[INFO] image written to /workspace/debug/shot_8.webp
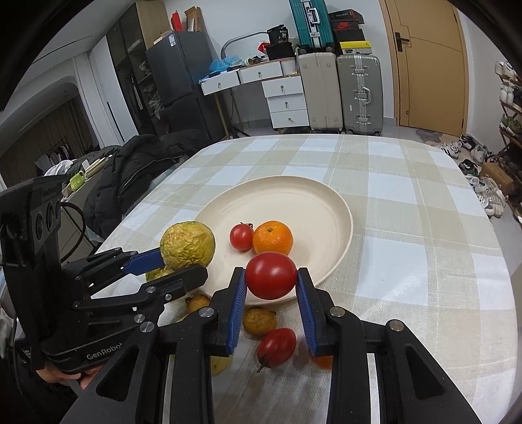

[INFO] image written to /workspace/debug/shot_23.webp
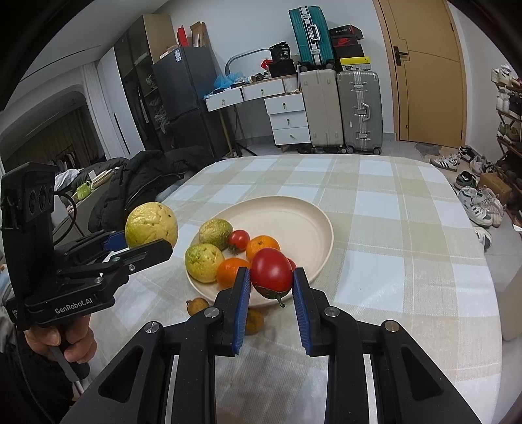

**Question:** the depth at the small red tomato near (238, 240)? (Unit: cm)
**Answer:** approx. 27.0 centimeters

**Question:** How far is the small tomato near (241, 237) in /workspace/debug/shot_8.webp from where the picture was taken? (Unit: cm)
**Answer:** approx. 22.4 centimeters

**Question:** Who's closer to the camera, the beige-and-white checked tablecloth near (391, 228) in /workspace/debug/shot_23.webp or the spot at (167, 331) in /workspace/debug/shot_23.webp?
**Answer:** the spot at (167, 331) in /workspace/debug/shot_23.webp

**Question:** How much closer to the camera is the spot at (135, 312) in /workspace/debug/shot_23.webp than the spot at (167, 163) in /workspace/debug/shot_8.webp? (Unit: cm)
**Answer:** 56.4 centimeters

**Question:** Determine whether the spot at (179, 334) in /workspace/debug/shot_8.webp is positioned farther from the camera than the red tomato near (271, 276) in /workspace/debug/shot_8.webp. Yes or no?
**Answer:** no

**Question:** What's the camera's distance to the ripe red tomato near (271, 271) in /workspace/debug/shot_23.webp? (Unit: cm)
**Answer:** approx. 11.5 centimeters

